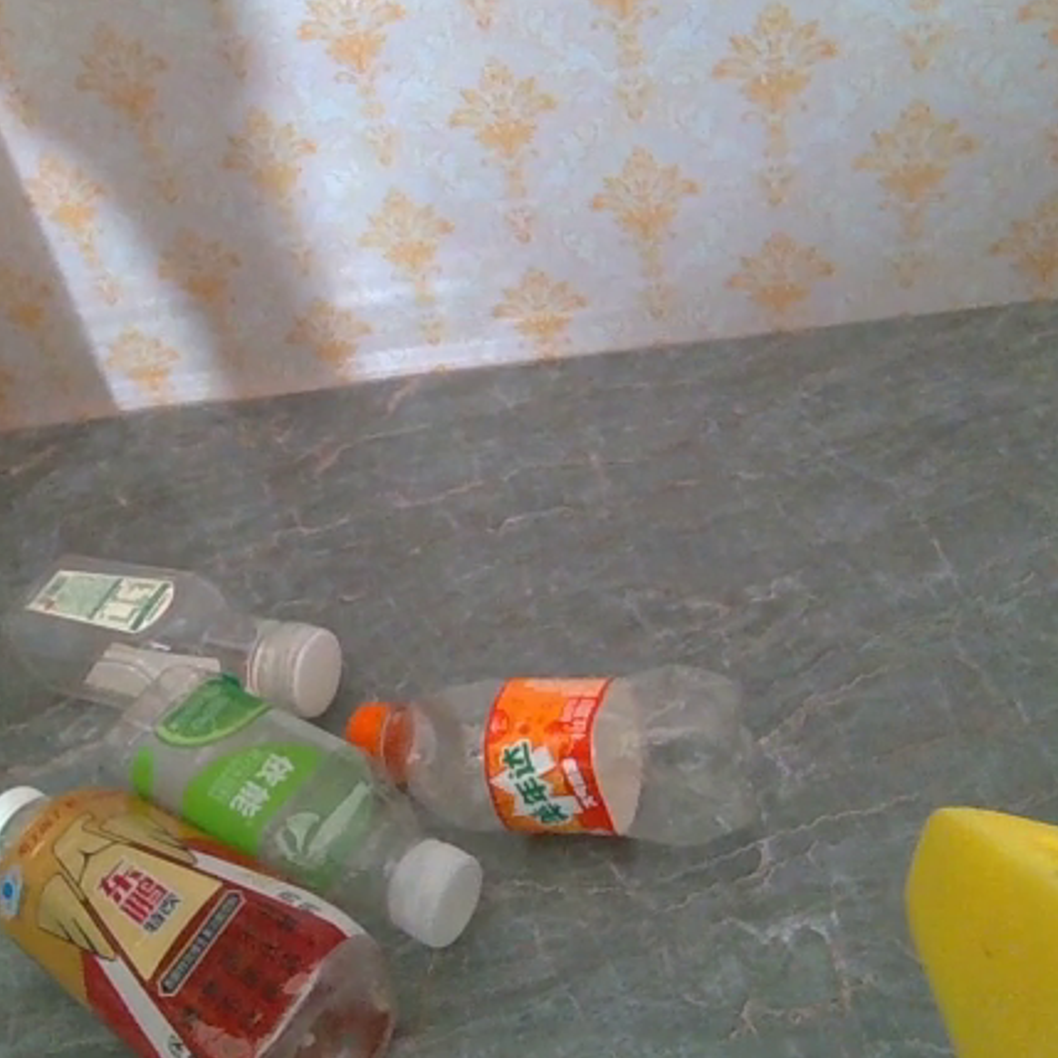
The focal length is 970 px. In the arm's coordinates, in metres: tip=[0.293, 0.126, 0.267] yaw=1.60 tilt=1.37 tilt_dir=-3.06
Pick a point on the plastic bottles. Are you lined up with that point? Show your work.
Plastic bottles: pixel (552, 760)
Where the gripper would land if it went straight down: below the image
Offset right in the image ≈ -0.007 m
Offset up in the image ≈ 0.154 m
Image right, in the arm's axes = (cos(yaw), sin(yaw)) = (cos(1.60), sin(1.60)) = (-0.029, 1.000)
Image up, in the arm's axes = (-sin(yaw), cos(yaw)) = (-1.000, -0.029)
Move = offset right × image right + offset up × image up = -0.007 × (-0.029, 1.000) + 0.154 × (-1.000, -0.029) = (-0.154, -0.011) m
Target = tip + move = (0.293, 0.126) + (-0.154, -0.011) = (0.139, 0.115) m
Distance to move = √((-0.154)² + (-0.011)²) = 0.154 m
Lined up (within 0.02 m)? 0.154 ≥ 0.02, so no
